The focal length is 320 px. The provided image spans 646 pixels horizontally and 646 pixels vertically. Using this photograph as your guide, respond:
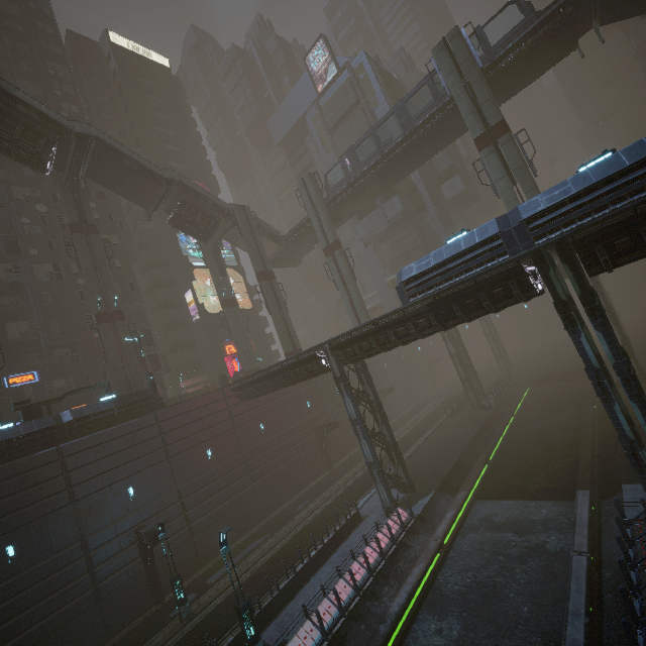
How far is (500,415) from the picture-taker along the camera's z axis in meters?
33.7

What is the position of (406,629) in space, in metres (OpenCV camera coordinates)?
(3.55, 13.06, 13.77)

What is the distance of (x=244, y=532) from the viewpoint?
26.9 meters

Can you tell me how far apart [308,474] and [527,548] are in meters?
21.4

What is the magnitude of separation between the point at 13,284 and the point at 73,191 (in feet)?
34.9

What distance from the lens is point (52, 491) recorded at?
19.8 metres

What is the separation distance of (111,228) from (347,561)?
1588 inches

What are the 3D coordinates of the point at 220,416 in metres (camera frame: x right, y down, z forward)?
(-9.10, 8.30, 28.70)

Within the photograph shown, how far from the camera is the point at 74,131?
26828 millimetres

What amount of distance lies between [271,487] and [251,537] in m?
4.64

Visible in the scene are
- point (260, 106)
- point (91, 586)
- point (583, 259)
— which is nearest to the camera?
point (583, 259)

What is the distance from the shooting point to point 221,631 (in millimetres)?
16422

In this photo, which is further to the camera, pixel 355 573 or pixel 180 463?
pixel 180 463

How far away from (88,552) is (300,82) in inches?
2537

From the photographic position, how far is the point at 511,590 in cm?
1380

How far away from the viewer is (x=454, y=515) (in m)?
19.3

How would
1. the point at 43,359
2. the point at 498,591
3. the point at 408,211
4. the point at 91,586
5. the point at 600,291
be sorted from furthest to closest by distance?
1. the point at 408,211
2. the point at 43,359
3. the point at 600,291
4. the point at 91,586
5. the point at 498,591

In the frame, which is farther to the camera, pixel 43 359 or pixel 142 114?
pixel 142 114

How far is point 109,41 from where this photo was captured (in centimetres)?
4734

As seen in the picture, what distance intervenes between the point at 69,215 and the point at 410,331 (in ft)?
107

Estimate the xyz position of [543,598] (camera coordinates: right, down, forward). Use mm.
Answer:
(8850, 11037, 12961)

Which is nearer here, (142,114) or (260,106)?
(142,114)

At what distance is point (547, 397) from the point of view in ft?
115
